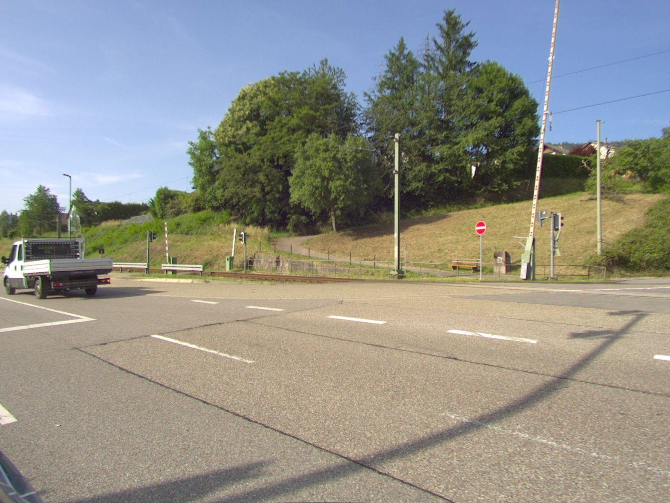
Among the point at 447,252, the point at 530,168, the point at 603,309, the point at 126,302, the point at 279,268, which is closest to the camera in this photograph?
the point at 603,309

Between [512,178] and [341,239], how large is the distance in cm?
1985

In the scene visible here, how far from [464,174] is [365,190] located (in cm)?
1226

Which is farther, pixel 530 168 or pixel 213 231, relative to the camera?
pixel 530 168

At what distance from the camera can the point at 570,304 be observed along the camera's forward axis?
436 inches

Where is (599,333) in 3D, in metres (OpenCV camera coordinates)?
(4.50, 1.35, 7.24)

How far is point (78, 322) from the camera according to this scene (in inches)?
374

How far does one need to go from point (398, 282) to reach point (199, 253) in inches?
1056

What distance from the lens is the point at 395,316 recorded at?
9566 millimetres

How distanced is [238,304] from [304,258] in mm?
18590

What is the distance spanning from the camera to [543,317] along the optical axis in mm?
8988

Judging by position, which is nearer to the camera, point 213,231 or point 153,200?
point 213,231

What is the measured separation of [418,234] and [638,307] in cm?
2399

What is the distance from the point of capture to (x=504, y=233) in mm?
30823

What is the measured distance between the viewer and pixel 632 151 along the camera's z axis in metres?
37.0

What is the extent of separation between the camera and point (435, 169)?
137ft

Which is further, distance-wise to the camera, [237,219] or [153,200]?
[153,200]

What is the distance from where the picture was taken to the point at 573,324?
27.2 ft

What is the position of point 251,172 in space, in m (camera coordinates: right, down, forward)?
(-8.86, -8.22, 44.25)

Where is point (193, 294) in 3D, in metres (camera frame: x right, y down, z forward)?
(-5.35, 1.60, 15.68)

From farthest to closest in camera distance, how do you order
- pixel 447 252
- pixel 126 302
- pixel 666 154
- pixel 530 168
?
pixel 530 168 > pixel 666 154 > pixel 447 252 > pixel 126 302

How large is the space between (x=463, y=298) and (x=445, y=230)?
22143 mm

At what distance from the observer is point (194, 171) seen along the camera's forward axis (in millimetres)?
47046
